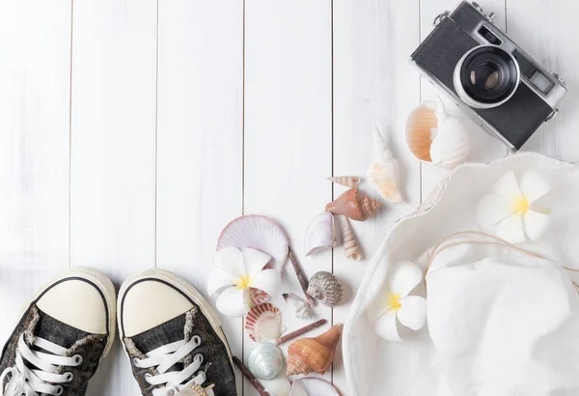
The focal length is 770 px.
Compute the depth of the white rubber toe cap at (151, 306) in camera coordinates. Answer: About 0.743 meters.
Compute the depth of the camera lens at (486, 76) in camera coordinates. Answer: About 0.683 meters.
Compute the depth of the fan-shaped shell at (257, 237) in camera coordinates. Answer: About 0.745 meters.
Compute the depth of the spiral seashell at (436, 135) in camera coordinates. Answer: About 0.711 meters.
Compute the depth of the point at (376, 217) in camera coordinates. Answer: About 0.741 meters.
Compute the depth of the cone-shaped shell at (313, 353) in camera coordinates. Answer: About 0.711 meters.
